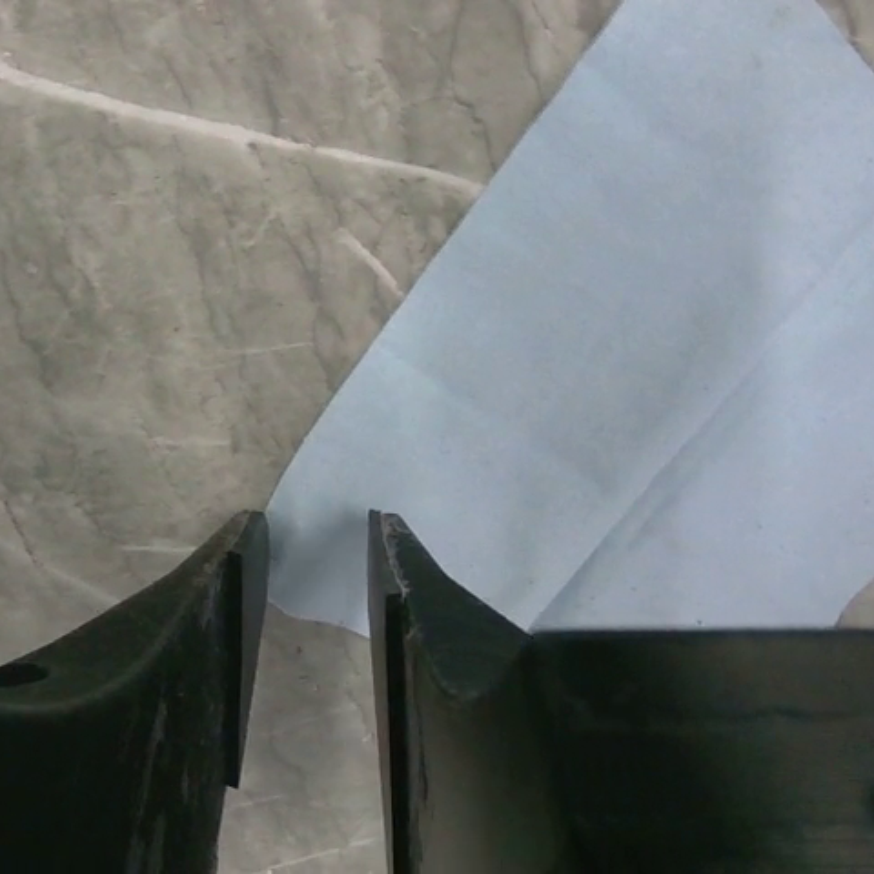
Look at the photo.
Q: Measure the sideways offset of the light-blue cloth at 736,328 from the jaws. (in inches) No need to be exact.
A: right 3 in
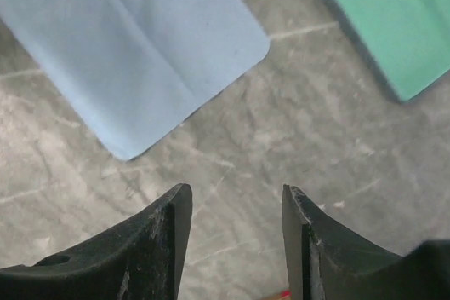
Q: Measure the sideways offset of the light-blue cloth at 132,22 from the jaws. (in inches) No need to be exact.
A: left 3 in
